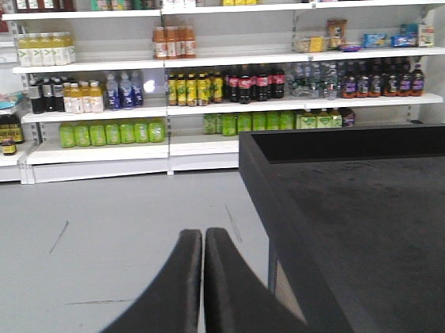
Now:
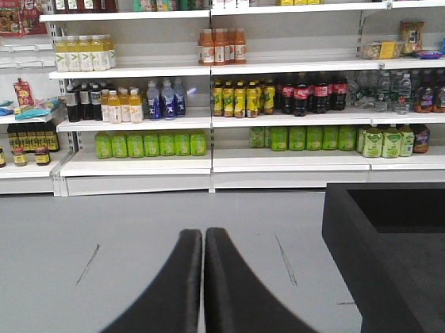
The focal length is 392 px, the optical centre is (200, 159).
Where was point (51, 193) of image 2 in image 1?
[19, 181]
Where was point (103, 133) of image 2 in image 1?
[66, 124]
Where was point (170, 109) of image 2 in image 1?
[129, 99]
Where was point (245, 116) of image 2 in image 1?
[197, 104]
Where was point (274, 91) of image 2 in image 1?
[222, 82]
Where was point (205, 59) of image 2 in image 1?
[158, 53]
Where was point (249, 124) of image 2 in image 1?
[201, 111]
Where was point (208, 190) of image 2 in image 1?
[166, 173]
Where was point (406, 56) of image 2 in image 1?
[333, 50]
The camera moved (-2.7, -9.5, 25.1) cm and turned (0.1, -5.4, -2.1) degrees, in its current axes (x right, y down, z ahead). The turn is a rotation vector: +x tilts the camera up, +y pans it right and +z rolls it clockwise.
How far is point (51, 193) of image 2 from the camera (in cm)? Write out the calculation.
In image 1: (19, 181)
Lens distortion: small
Without the rotation = (19, 181) rotated by (-0.1, 5.4, 2.1) degrees = (61, 175)
Shift in y = 175 - 193 = -18 px
Pixels from centre = 175 - 159 = 16 px
Depth = (focal length * move down - pixels from centre * move ahead) / shift = (392 * (-9.5) - 16 * 25.1) / (-18) = (-3724 - 401.6) / (-18) = -4125.6 / (-18) = 229.2 cm
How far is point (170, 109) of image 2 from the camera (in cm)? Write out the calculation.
In image 1: (129, 99)
Lens distortion: small
Without the rotation = (129, 99) rotated by (-0.1, 5.4, 2.1) degrees = (169, 99)
Shift in y = 99 - 109 = -10 px
Pixels from centre = 99 - 159 = -60 px
Depth = (focal length * move down - pixels from centre * move ahead) / shift = (392 * (-9.5) - (-60) * 25.1) / (-10) = (-3724 - (-1506)) / (-10) = -2218 / (-10) = 221.8 cm
